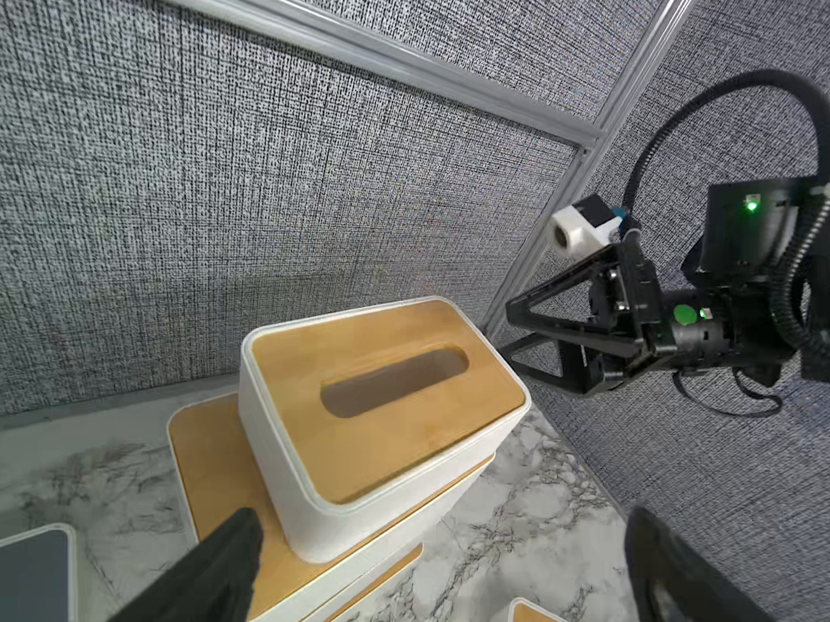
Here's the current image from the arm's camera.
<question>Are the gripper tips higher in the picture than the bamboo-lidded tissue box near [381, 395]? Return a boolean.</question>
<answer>False.</answer>
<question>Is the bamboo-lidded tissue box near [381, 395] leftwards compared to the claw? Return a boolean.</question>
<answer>true</answer>
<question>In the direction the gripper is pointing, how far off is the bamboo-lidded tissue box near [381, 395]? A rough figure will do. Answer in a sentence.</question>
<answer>The axial distance from the jaws to the bamboo-lidded tissue box near [381, 395] is 0.12m.</answer>
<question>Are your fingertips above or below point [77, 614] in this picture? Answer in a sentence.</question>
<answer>The fingertips appear above point [77, 614] in the picture.</answer>
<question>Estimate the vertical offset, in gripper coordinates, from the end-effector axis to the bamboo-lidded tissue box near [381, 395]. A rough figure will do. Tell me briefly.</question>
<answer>The gripper should go 0.06m down.</answer>
